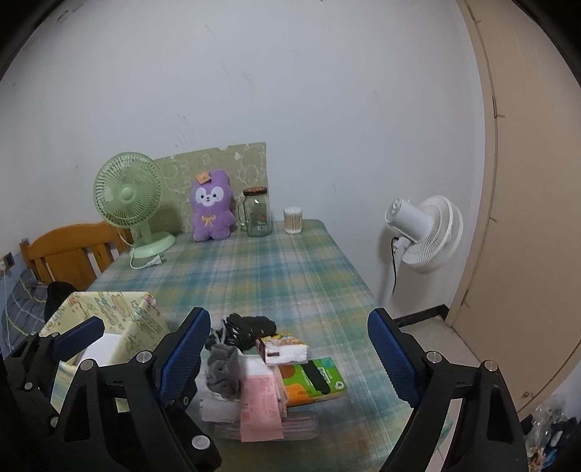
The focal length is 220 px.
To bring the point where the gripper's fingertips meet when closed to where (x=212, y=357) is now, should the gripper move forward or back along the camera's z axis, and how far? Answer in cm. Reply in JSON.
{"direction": "forward", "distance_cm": 8.0}

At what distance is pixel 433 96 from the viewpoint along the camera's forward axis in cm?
62.0

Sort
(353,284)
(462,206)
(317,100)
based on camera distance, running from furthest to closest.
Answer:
1. (462,206)
2. (317,100)
3. (353,284)

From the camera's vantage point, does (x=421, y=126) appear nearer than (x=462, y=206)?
Yes

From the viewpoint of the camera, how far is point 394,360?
0.254 feet

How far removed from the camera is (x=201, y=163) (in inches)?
26.33

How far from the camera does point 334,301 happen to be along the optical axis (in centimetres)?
39.0

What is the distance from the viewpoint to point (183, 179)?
681mm

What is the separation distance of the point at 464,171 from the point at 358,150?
60.7 cm

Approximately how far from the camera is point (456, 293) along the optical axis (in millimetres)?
1047

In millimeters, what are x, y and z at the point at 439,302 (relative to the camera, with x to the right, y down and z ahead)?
(939, 325, 1138)

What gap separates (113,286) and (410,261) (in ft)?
2.998

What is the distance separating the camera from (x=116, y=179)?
447mm

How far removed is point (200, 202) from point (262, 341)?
1.713 feet

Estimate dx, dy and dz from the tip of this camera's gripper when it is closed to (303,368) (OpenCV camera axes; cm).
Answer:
(1.5, 9.9, 10.3)

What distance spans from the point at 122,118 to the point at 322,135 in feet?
2.400

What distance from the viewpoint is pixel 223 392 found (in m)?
0.189

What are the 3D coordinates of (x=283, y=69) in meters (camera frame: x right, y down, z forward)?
(-0.016, -0.592, 0.558)

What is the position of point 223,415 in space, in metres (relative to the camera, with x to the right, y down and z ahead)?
(-0.069, 0.174, 0.181)

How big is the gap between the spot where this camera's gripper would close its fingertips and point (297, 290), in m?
0.303

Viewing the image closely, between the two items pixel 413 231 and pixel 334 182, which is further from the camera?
pixel 334 182

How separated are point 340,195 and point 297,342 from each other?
25.03 inches

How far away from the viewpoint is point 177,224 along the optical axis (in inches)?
29.33

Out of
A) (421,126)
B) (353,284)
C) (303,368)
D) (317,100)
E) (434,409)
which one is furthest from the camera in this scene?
(421,126)

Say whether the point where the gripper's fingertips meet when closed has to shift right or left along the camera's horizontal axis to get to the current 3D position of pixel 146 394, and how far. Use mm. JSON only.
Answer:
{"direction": "left", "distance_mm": 46}

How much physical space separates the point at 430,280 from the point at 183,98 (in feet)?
4.565

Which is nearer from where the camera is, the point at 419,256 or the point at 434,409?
the point at 434,409
